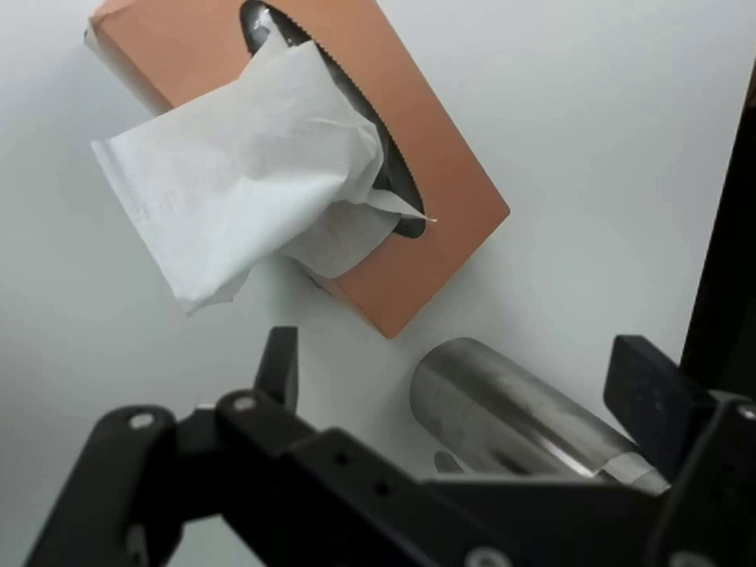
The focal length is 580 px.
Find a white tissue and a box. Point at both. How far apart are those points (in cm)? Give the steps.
White tissue: at (240, 174), depth ≈ 23.1 cm
Box: at (171, 42), depth ≈ 26.4 cm
Gap across the image ≈ 7.7 cm
Depth gap = 26.4 − 23.1 = 3.3 cm
Distance = √(gap across the image² + depth gap²) = √(7.7² + 3.3²) = 8.4 cm
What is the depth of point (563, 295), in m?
0.587
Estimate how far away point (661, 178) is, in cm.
60.3
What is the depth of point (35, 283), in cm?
38.0
